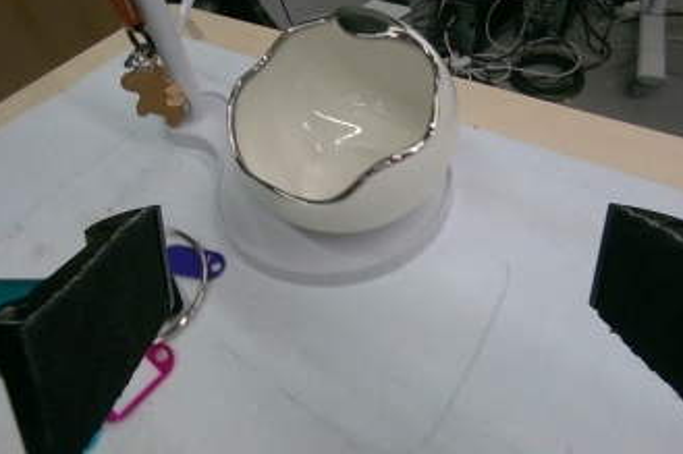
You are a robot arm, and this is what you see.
The width across the bowl at (343, 104) works out to 11.9cm.
